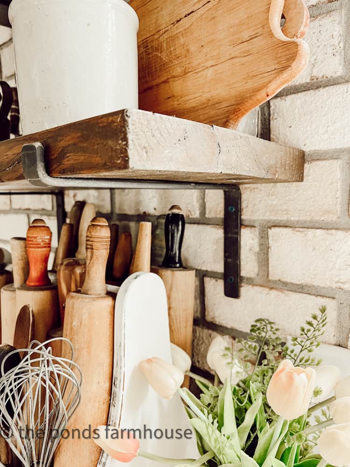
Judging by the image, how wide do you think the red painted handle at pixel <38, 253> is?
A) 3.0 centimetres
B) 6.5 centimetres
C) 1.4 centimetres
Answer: A) 3.0 centimetres
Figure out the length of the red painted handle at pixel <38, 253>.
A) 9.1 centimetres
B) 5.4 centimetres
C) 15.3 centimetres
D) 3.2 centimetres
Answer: A) 9.1 centimetres
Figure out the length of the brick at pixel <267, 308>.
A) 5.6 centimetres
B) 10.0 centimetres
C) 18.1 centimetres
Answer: C) 18.1 centimetres
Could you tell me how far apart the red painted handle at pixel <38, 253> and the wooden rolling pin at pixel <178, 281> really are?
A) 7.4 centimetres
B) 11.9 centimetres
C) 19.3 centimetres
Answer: C) 19.3 centimetres
